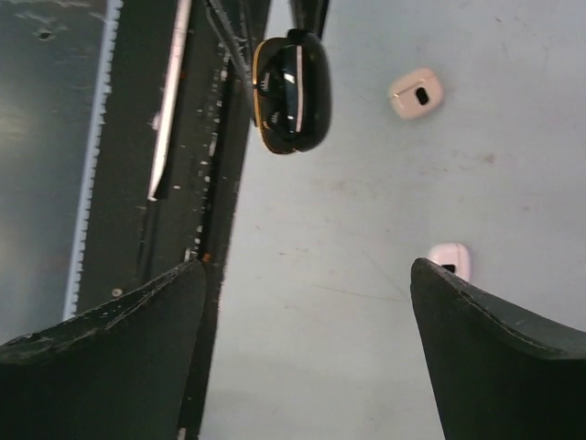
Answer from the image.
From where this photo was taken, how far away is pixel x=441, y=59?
Maybe 16.7 inches.
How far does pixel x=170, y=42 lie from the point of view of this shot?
Its depth is about 16.3 inches.
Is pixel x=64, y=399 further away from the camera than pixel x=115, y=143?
no
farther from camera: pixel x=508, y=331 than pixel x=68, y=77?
no
